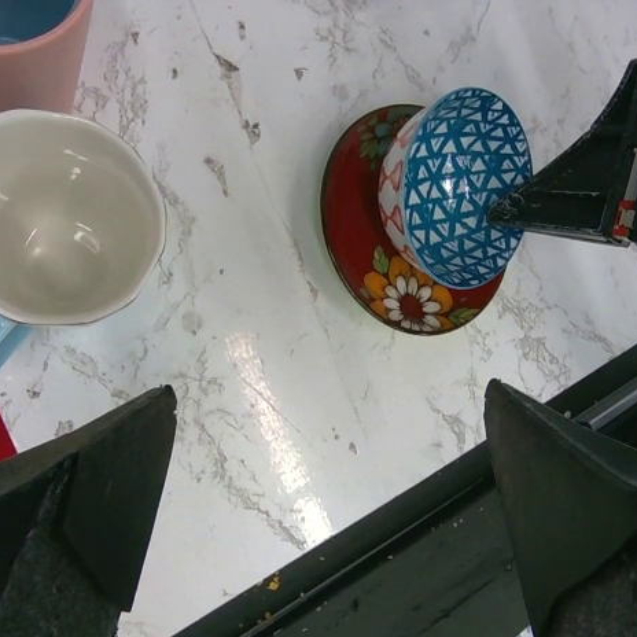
* **end effector lateral offset to the mug:** Left 16 centimetres.
* **remaining TCP advance to the mug:** 16 centimetres.
